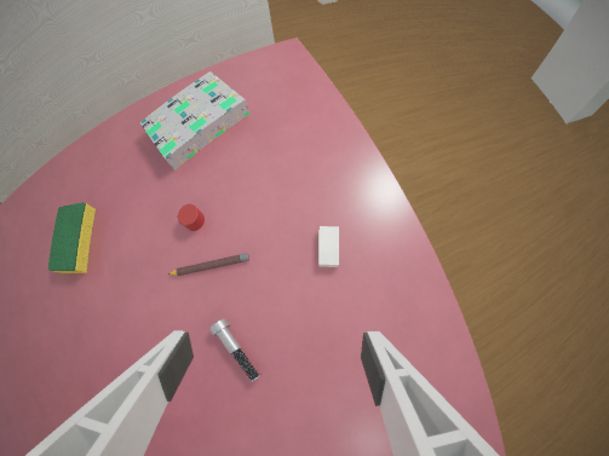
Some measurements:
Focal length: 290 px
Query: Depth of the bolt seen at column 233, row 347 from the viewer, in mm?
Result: 289 millimeters
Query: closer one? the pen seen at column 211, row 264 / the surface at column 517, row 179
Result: the pen seen at column 211, row 264
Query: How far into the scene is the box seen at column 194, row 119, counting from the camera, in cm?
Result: 37.3 centimeters
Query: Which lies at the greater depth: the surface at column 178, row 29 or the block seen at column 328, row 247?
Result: the surface at column 178, row 29
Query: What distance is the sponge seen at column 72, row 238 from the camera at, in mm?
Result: 328 millimeters
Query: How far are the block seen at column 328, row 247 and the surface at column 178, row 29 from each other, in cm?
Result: 62.2 centimeters
